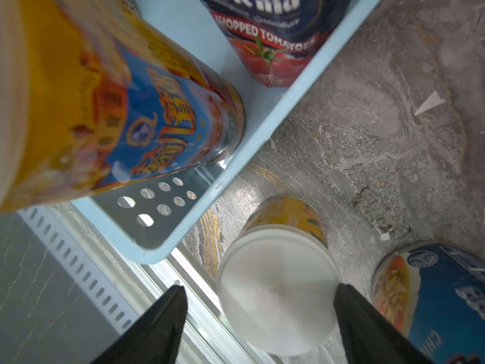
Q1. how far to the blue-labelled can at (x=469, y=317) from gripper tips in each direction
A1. The hand-frame displacement from the fingertips to the blue-labelled can at (x=469, y=317) is 9.6 centimetres to the right, 0.8 centimetres down and 0.4 centimetres back.

